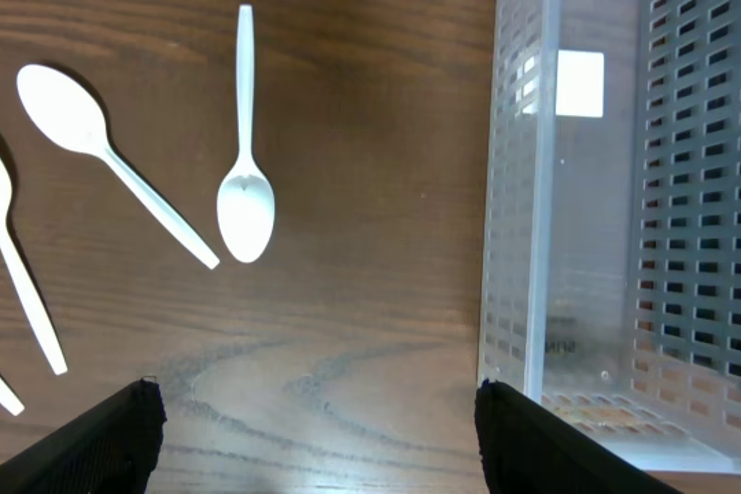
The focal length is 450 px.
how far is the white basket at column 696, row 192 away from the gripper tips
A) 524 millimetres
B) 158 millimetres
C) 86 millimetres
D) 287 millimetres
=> D
